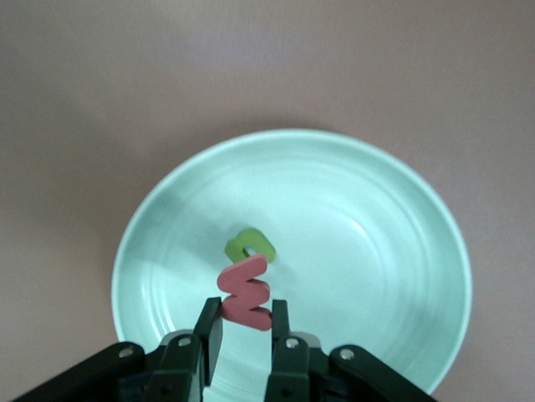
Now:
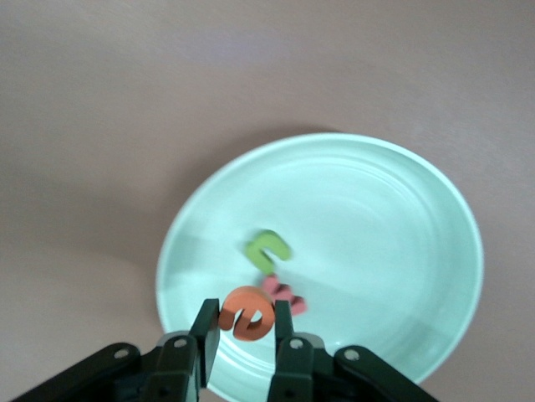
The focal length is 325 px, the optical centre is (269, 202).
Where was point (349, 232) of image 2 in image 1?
[341, 254]
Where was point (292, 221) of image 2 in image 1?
[287, 223]
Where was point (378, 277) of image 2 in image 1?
[355, 313]
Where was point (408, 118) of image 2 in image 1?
[437, 157]
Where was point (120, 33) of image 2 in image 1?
out of view
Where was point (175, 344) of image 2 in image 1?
on the gripper
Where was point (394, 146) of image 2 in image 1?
[418, 177]
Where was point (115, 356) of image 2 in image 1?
on the gripper
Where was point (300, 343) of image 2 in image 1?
on the gripper
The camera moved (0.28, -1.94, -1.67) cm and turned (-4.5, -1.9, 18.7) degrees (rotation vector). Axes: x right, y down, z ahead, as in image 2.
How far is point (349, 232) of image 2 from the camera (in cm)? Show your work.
In image 1: (341, 254)
Lens distortion: small
Without the rotation = (341, 254) rotated by (4.5, 1.9, -18.7) degrees = (361, 201)
Shift in y = 201 − 232 = -31 px
Pixels from centre = 201 − 202 = -1 px
Depth = (focal length × move down − pixels from centre × move ahead) / shift = (325 × (-1.94) − (-1) × (-1.67)) / (-31) = (-630.5 − 1.67) / (-31) = -632.17 / (-31) = 20.4 cm
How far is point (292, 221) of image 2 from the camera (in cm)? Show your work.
In image 1: (287, 223)
Lens distortion: small
Without the rotation = (287, 223) rotated by (4.5, 1.9, -18.7) degrees = (299, 189)
Shift in y = 189 − 221 = -32 px
Pixels from centre = 189 − 202 = -13 px
Depth = (focal length × move down − pixels from centre × move ahead) / shift = (325 × (-1.94) − (-13) × (-1.67)) / (-32) = (-630.5 − 21.71) / (-32) = -652.21 / (-32) = 20.4 cm
